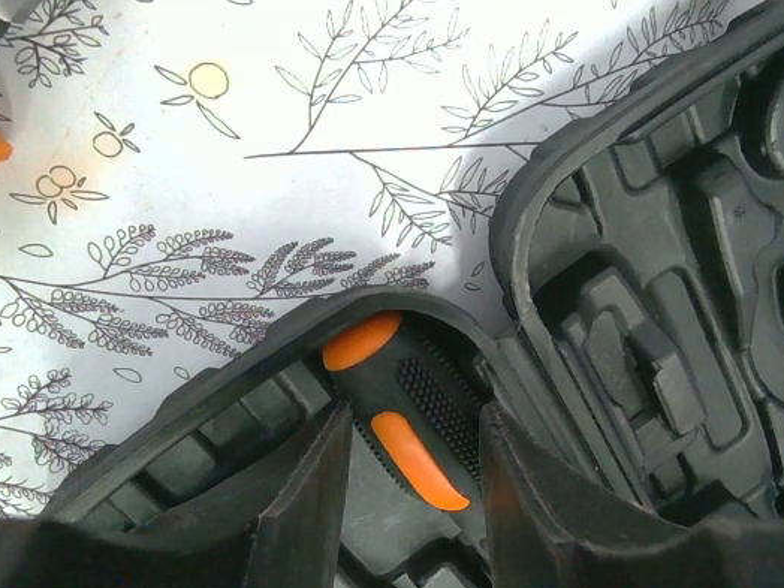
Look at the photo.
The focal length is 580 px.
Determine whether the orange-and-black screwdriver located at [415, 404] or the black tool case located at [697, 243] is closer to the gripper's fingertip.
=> The orange-and-black screwdriver.
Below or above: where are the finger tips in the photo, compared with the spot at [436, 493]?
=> Above.
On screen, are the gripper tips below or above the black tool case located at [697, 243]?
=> Below.
